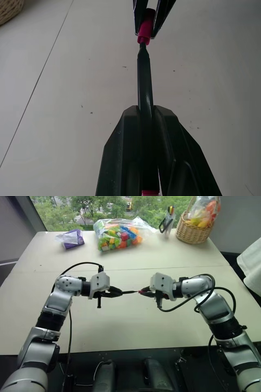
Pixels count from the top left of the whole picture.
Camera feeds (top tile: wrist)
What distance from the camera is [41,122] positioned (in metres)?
0.216

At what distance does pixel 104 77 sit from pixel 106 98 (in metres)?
0.036

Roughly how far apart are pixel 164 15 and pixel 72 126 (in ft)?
0.527

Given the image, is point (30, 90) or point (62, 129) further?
point (30, 90)

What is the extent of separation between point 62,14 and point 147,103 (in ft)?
1.211

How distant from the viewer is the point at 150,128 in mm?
84

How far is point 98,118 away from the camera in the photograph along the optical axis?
0.649ft

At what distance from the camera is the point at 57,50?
29.3 centimetres

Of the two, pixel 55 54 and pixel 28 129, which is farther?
pixel 55 54

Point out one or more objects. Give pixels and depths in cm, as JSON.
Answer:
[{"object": "marker", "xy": [144, 87], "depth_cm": 9.9}]

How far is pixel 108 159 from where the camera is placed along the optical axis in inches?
2.40

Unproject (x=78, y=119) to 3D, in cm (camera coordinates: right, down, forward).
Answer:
(-6.6, 2.7, 20.3)

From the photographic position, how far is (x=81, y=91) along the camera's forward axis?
227 millimetres

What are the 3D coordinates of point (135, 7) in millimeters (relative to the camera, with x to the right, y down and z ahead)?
(3, -67, 118)

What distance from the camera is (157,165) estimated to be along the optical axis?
0.243ft

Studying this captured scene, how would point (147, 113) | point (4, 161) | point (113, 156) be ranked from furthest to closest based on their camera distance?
1. point (4, 161)
2. point (147, 113)
3. point (113, 156)

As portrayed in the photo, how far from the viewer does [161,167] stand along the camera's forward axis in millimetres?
68
